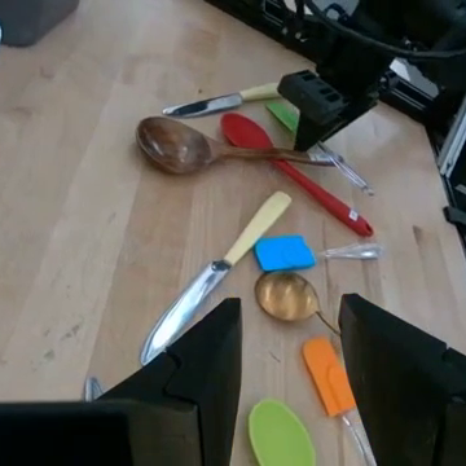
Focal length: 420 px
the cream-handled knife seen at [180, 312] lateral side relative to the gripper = left
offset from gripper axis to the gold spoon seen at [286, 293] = 2.1 centimeters right, then 10.7 centimeters down
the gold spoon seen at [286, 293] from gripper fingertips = 24.2 centimeters
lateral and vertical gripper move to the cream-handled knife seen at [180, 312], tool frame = 5.9 centimeters left, then 9.7 centimeters down
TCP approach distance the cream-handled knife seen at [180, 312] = 16.7 centimeters
